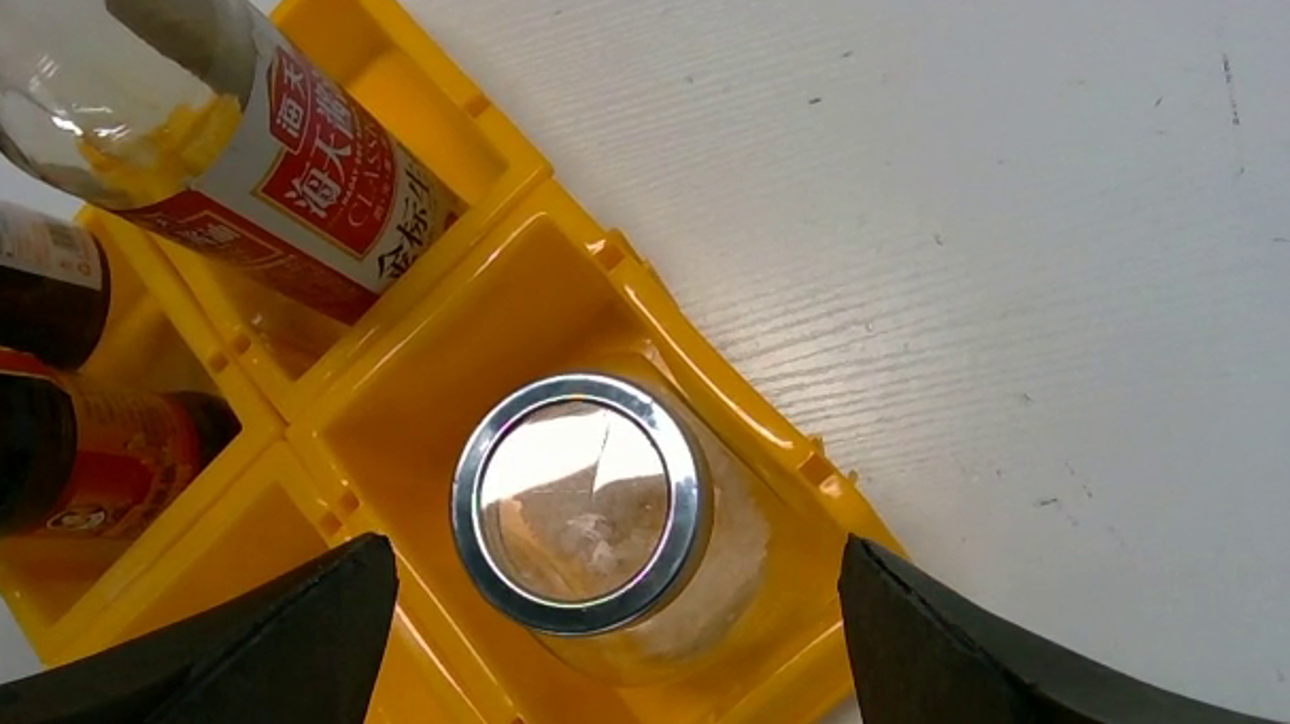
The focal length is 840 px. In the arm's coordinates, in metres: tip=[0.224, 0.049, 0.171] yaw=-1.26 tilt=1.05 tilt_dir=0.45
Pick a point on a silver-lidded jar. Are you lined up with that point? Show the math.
Silver-lidded jar: pixel (610, 527)
Where the gripper would land, going straight down: (680, 566)
Gap right in the image ≈ -0.018 m
Gap up in the image ≈ 0.010 m
Image right, in the arm's axes = (cos(yaw), sin(yaw)) = (cos(-1.26), sin(-1.26)) = (0.306, -0.952)
Image up, in the arm's axes = (-sin(yaw), cos(yaw)) = (0.952, 0.306)
Move = gap right × image right + gap up × image up = -0.018 × (0.306, -0.952) + 0.010 × (0.952, 0.306) = (0.004, 0.020) m
Goal = tip + move = (0.224, 0.049) + (0.004, 0.020) = (0.228, 0.069) m
Length of the move = √(0.004² + 0.020²) = 0.02040 m
Lined up (within 0.02 m)? 0.02040 ≥ 0.02, so no
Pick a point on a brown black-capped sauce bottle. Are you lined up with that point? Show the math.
Brown black-capped sauce bottle: pixel (71, 457)
Where the gripper would land, going straight down: (680, 566)
Gap right in the image ≈ -0.193 m
Gap up in the image ≈ 0.034 m
Image right, in the arm's axes = (cos(yaw), sin(yaw)) = (cos(-1.26), sin(-1.26)) = (0.306, -0.952)
Image up, in the arm's axes = (-sin(yaw), cos(yaw)) = (0.952, 0.306)
Move = gap right × image right + gap up × image up = -0.193 × (0.306, -0.952) + 0.034 × (0.952, 0.306) = (-0.027, 0.194) m
Goal = tip + move = (0.224, 0.049) + (-0.027, 0.194) = (0.197, 0.243) m
Length of the move = √((-0.027)² + 0.194²) = 0.196 m
Lined up (within 0.02 m)? 0.196 ≥ 0.02, so no
